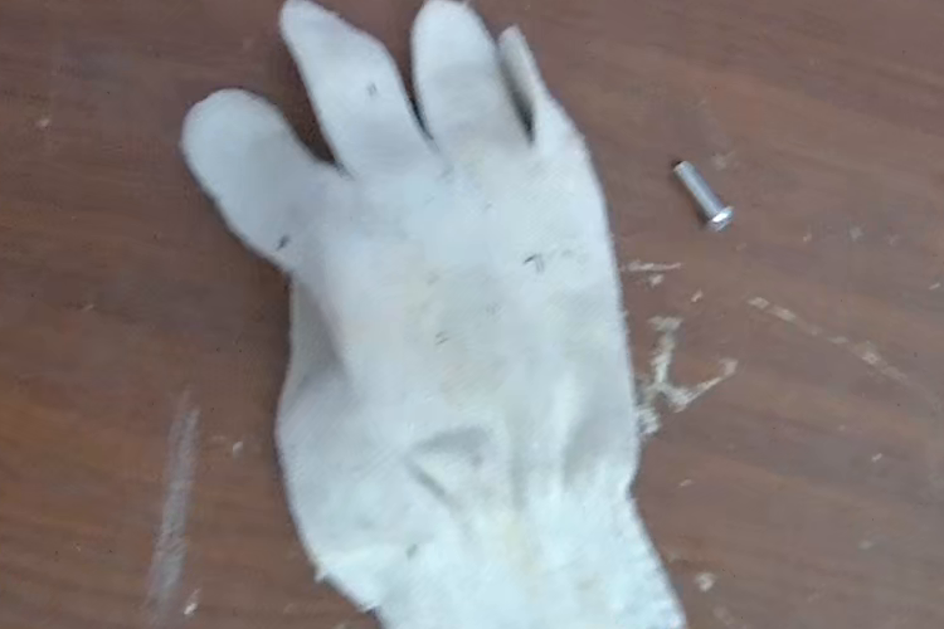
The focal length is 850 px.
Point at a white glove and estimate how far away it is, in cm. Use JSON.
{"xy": [451, 365], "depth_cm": 23.6}
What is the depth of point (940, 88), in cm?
31.9
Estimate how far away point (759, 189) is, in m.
0.29
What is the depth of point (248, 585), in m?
0.22
